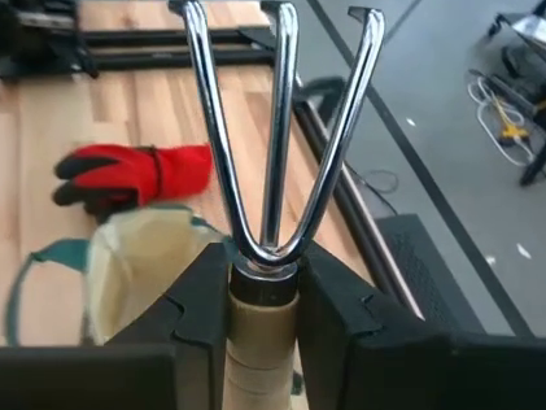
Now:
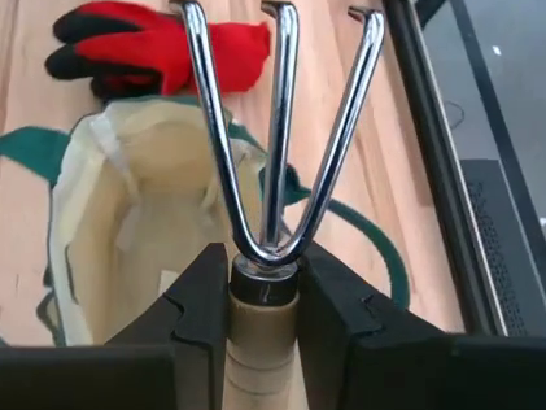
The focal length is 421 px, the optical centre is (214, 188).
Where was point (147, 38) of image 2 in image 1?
[125, 166]
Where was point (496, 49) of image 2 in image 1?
[410, 121]
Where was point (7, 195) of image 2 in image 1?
[29, 301]
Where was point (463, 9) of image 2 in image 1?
[376, 95]
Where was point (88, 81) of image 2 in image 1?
[82, 205]
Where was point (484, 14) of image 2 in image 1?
[392, 95]
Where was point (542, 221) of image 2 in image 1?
[489, 258]
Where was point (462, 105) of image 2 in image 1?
[396, 172]
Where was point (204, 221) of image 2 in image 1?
hidden
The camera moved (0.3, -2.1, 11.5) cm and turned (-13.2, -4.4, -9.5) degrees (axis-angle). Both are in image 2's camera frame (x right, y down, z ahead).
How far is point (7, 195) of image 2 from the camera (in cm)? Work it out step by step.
In image 1: (29, 301)
Lens distortion: small
Without the rotation = (29, 301) rotated by (13.2, 4.4, 9.5) degrees = (63, 173)
Parallax in x = 63 − 7 = 56 px
Pixels from centre = 63 − 214 = -151 px
Depth = (focal length × move right − pixels from centre × move ahead) ÷ parallax = (421 × 0.3 − (-151) × 11.5) ÷ 56 = (126.3 − (-1736.5)) ÷ 56 = 1862.8 ÷ 56 = 33.3 cm
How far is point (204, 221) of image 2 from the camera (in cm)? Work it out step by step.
In image 1: hidden, so can't triangulate
Depth ≈ 34.2 cm
